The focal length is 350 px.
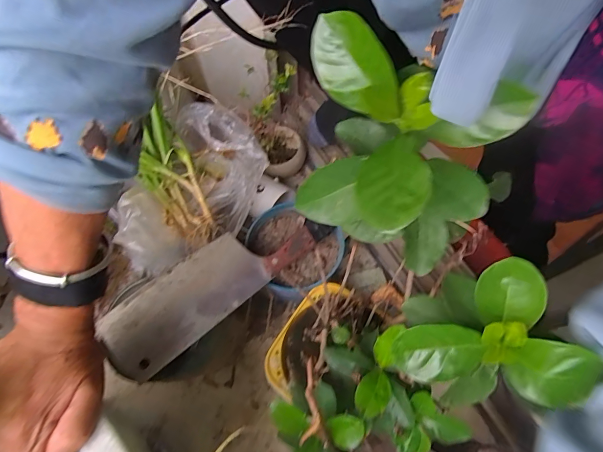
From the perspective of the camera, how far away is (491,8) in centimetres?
12.6

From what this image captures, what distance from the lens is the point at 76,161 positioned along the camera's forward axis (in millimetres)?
202

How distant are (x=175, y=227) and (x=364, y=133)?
292 millimetres

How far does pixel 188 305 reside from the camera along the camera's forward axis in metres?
0.408

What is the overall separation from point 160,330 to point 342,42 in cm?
34.0

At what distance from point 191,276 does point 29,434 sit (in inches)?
8.59

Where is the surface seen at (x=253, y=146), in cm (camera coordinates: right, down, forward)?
(-6.5, -10.8, 47.9)

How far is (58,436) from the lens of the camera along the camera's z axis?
0.239 m

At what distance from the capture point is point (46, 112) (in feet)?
0.614

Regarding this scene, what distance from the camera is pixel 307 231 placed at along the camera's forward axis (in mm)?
464

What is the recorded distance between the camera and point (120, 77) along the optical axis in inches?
8.11

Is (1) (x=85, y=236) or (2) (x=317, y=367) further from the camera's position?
(2) (x=317, y=367)

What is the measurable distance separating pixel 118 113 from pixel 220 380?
1.456 ft

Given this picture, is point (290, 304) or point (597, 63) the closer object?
point (597, 63)

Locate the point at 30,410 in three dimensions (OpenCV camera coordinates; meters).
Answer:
(-0.181, 0.124, 0.233)

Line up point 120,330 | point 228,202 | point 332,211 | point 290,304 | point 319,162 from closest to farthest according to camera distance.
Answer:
point 332,211
point 120,330
point 228,202
point 290,304
point 319,162

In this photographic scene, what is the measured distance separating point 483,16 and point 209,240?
1.262ft

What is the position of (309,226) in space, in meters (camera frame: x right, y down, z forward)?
(0.010, 0.000, 0.472)

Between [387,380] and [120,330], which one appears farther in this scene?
[120,330]

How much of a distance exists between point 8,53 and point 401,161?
202 mm

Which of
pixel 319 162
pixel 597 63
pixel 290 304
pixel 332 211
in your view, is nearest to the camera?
pixel 597 63

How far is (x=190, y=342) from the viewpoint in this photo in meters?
0.382

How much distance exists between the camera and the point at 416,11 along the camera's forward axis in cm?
21.3
